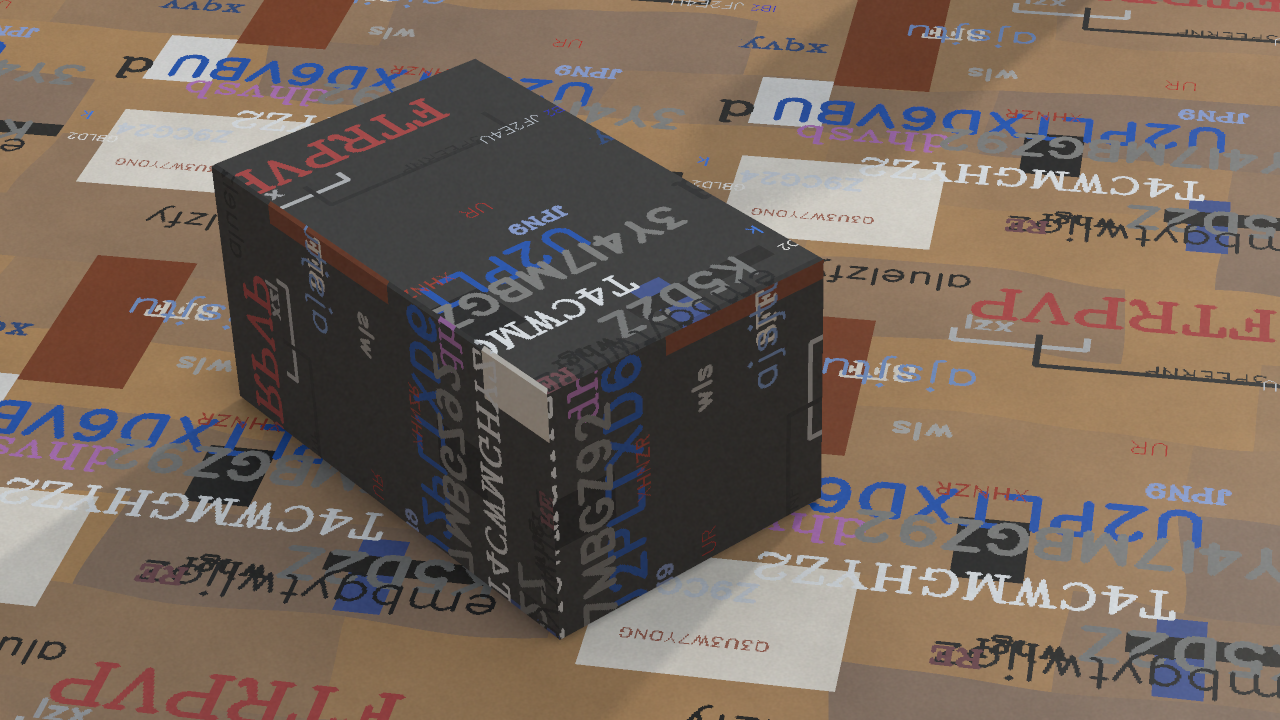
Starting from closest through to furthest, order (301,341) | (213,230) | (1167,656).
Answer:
(1167,656) < (301,341) < (213,230)

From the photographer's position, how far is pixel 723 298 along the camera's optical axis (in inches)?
25.54

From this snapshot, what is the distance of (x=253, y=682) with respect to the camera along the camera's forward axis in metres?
0.650

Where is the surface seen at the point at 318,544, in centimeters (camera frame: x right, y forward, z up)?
(-7.6, 69.1, -4.4)

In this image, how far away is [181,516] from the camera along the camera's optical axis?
702mm

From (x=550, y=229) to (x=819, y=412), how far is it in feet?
0.251

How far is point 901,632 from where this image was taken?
0.659 m

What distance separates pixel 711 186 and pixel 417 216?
161mm

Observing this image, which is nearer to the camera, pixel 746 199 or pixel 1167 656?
pixel 1167 656

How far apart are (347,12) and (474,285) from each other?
0.284 m

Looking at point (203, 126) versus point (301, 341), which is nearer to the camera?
point (301, 341)

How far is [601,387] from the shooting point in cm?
63.1

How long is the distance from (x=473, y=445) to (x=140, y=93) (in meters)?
0.269

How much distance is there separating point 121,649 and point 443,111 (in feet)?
0.515

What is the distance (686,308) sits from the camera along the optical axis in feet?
2.119

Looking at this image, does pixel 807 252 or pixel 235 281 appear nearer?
pixel 807 252

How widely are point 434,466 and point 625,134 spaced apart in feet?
0.664

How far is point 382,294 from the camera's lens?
66.1 cm

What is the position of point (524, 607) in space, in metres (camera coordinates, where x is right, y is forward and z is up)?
(-0.026, 0.666, -0.056)

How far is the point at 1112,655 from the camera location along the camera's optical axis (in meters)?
0.650

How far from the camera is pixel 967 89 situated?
0.867m

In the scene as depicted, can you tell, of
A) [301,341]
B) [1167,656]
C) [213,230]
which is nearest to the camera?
[1167,656]

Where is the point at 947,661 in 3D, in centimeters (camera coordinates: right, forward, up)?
(6.8, 65.0, -6.7)
